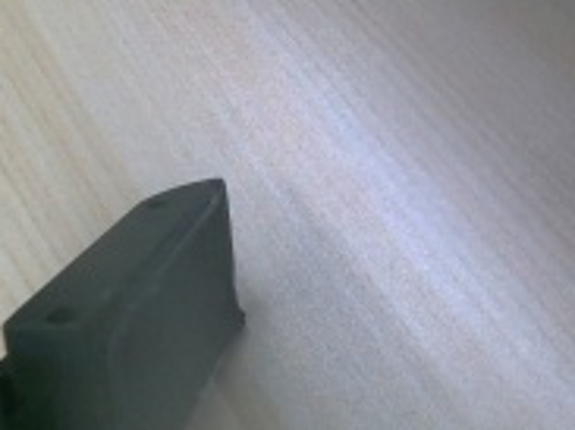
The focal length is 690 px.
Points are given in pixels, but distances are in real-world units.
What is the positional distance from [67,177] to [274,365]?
0.165 feet

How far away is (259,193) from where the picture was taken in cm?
11.7

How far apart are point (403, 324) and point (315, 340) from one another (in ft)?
0.043

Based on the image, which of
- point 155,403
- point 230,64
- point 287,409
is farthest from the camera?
point 230,64

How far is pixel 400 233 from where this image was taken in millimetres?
108

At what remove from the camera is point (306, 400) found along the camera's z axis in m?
0.100

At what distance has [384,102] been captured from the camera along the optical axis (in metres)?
0.119

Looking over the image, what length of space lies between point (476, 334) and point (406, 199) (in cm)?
2.5

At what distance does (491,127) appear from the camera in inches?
4.43

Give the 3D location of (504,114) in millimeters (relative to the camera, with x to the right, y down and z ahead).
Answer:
(37, -17, 113)

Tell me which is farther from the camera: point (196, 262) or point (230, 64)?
point (230, 64)

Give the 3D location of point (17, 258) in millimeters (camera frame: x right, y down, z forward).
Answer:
(-42, 7, 121)

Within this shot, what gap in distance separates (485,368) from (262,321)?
3.4 centimetres

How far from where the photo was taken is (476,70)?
0.118m

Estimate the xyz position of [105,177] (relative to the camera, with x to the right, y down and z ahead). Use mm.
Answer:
(-30, -7, 124)

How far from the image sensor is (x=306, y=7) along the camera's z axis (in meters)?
0.132

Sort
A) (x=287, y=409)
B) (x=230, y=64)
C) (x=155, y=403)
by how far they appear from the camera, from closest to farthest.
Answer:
(x=155, y=403)
(x=287, y=409)
(x=230, y=64)

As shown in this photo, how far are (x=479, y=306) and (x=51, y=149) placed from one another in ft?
0.258

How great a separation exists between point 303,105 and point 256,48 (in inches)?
0.65

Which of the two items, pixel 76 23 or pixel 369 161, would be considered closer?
pixel 369 161

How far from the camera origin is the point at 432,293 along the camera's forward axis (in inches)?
4.03

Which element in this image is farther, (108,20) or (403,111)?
(108,20)

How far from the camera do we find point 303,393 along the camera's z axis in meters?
0.101
